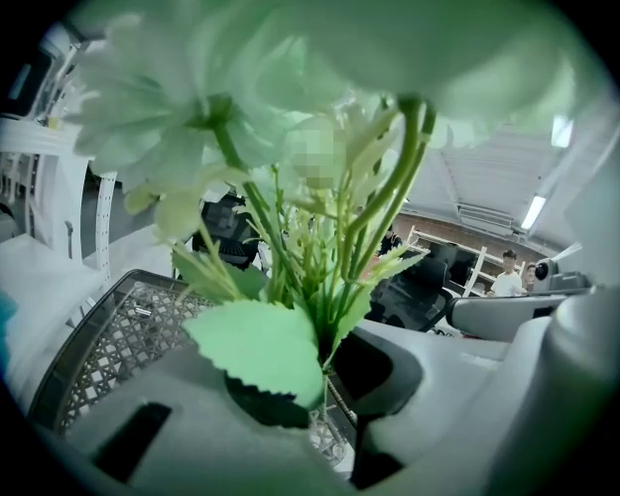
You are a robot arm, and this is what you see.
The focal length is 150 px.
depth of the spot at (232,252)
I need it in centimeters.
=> 109.4
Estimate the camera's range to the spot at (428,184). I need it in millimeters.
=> 2749
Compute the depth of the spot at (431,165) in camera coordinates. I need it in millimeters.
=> 2087
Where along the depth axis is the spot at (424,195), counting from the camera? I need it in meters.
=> 3.366
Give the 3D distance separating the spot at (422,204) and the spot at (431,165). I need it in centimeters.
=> 225.7
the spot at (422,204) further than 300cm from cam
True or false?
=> True.
